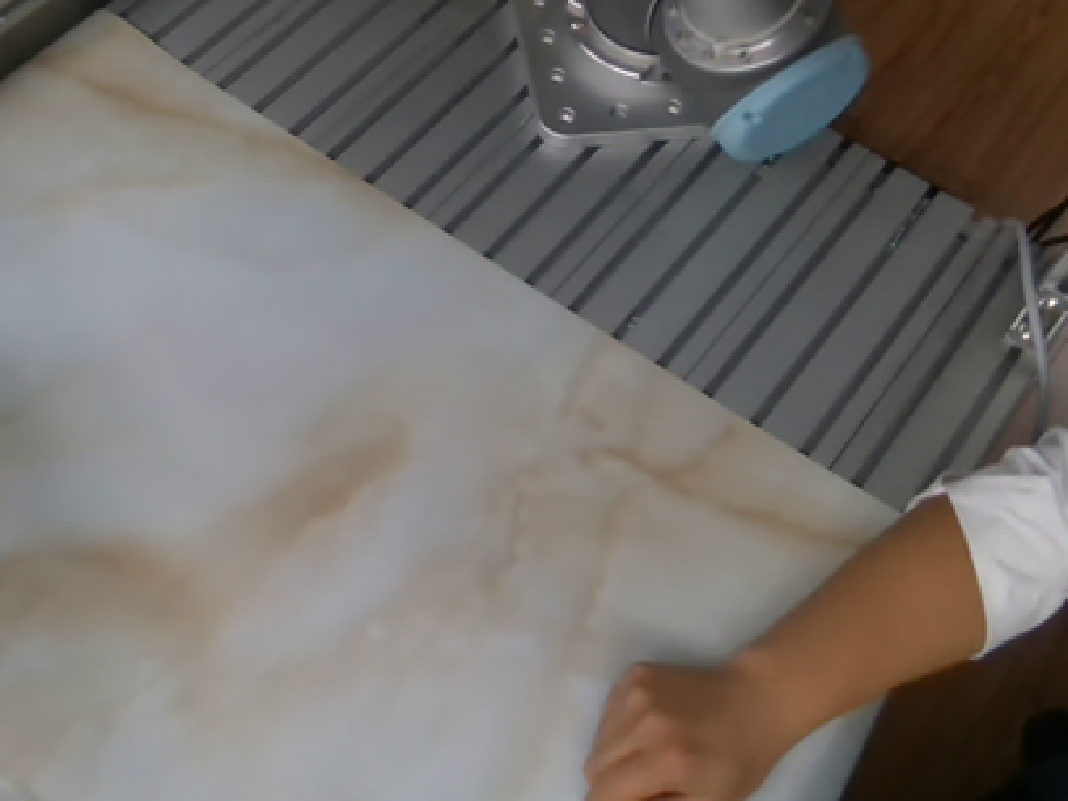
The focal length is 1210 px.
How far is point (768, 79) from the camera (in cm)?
83.5
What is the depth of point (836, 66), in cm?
83.4
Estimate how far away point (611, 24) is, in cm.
99.1
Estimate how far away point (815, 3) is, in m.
0.812
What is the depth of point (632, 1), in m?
0.940
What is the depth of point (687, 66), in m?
0.856
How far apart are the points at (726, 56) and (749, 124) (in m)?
0.055
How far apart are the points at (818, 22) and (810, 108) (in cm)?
7.5
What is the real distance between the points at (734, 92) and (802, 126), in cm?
7.7
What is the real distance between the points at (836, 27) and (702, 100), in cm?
10.1
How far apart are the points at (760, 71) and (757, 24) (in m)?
0.043
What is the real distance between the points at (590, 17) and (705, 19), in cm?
23.8
